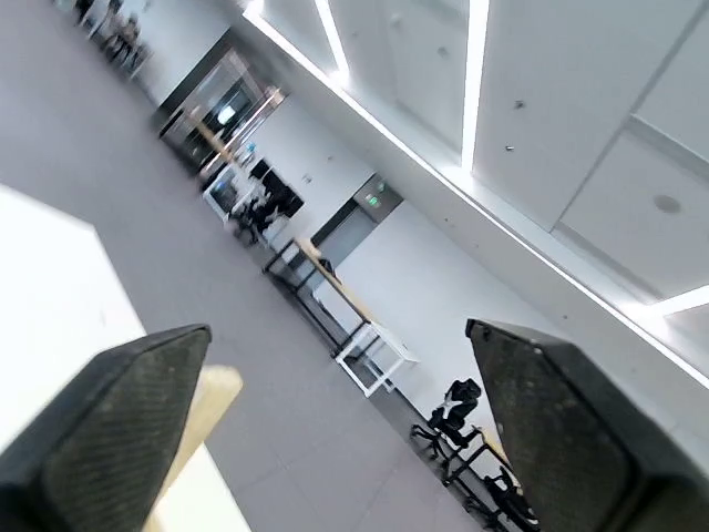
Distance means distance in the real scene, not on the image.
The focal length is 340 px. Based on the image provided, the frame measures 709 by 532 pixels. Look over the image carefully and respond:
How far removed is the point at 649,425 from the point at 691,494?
0.037ft

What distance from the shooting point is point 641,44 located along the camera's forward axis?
151.6cm

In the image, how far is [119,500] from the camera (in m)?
0.062

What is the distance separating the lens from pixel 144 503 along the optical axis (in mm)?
69

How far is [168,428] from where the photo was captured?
78 millimetres

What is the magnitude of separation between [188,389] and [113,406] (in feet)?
0.099

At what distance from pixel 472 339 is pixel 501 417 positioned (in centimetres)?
2.3

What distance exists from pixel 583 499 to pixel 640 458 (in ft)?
0.050

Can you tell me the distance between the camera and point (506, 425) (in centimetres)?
7.9

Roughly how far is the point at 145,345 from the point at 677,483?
0.093 metres

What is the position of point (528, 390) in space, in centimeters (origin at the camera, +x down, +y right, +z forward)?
(2.1, 3.7, 7.0)

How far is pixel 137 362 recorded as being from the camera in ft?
0.217

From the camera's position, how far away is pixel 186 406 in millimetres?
88

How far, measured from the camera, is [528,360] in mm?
69

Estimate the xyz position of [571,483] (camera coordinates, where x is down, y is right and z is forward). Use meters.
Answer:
(0.035, 0.039, 0.060)

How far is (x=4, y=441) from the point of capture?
29.9cm

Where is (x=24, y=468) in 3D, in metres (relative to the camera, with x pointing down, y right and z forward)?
(0.025, -0.045, 0.045)

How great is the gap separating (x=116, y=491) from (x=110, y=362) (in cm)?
2.3
